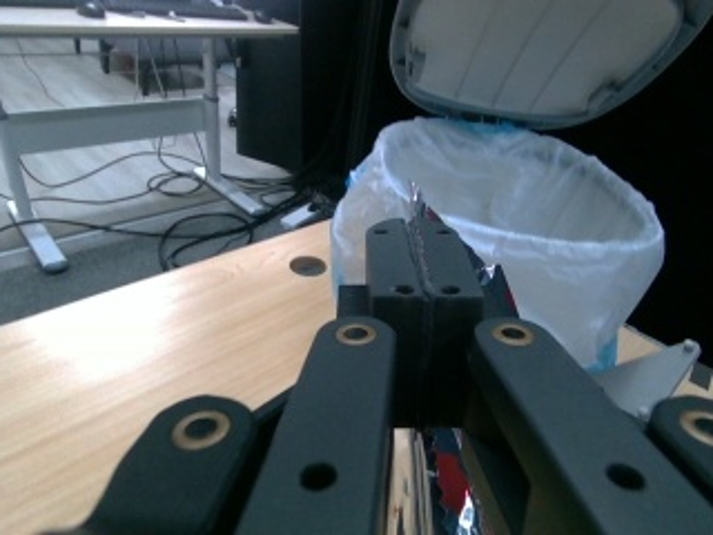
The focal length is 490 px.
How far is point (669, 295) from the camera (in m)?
1.225
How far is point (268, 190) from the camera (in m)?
2.229
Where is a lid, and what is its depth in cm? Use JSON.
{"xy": [535, 63], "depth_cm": 36.3}
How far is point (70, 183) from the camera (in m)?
2.021
